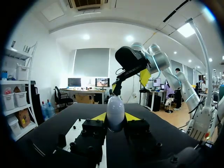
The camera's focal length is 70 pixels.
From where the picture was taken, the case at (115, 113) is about 9 centimeters away.
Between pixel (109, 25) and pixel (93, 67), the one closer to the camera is pixel (109, 25).
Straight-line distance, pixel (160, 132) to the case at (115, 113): 29 centimeters.
